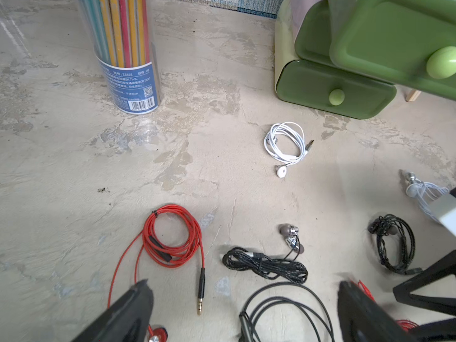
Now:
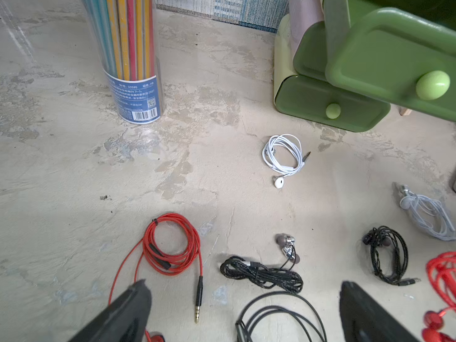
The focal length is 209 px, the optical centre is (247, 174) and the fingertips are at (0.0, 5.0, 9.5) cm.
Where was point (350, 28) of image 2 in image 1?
[357, 1]
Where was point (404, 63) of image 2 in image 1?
[414, 39]
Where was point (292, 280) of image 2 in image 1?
[296, 270]
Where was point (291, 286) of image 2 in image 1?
[295, 276]
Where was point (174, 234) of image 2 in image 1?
[175, 226]
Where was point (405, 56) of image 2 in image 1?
[416, 31]
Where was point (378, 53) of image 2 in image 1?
[387, 28]
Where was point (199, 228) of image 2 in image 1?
[200, 219]
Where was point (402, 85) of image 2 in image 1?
[411, 64]
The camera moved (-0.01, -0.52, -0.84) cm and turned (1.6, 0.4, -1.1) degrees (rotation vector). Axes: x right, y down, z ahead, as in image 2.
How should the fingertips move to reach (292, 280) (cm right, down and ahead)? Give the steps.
In image 1: (296, 270)
Lens distortion: small
Without the rotation = (296, 270) rotated by (-1.6, -0.4, 1.1) degrees = (293, 278)
Disparity in y = 278 - 280 = -2 px, too small to triangulate
Depth by eye ~ 24.0 cm
Right of the camera ~ 5.1 cm
Down from the camera ~ 11.4 cm
Offset = (right, down, depth) - fingertips = (5.1, 11.4, 24.0) - (0.0, 5.0, 9.5) = (5.1, 6.4, 14.5) cm
Between the fingers? no
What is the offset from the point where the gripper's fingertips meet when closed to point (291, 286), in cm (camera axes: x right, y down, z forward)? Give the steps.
In image 1: (295, 276)
Lens distortion: small
Without the rotation = (295, 276) rotated by (-1.6, -0.4, 1.1) degrees = (292, 284)
Disparity in y = 284 - 286 = -2 px, too small to triangulate
Depth by eye ~ 23.6 cm
Right of the camera ~ 5.0 cm
Down from the camera ~ 11.9 cm
Offset = (right, down, depth) - fingertips = (5.0, 11.9, 23.6) - (0.0, 5.0, 9.5) = (5.0, 6.9, 14.1) cm
Between the fingers? no
